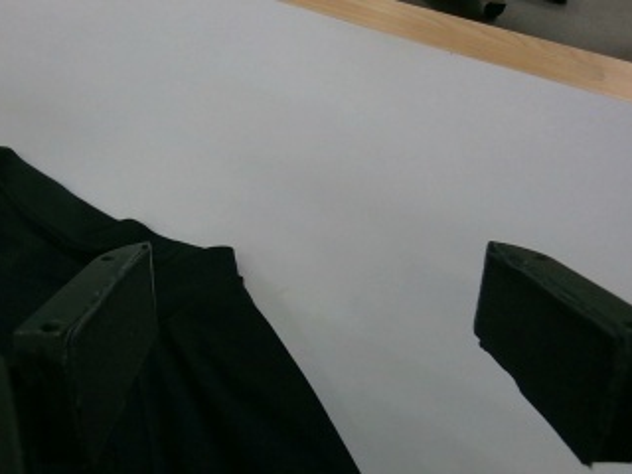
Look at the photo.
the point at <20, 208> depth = 184 millimetres
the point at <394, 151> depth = 241 millimetres
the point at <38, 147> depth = 220 millimetres
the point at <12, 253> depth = 168 millimetres
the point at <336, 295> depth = 185 millimetres
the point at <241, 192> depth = 214 millimetres
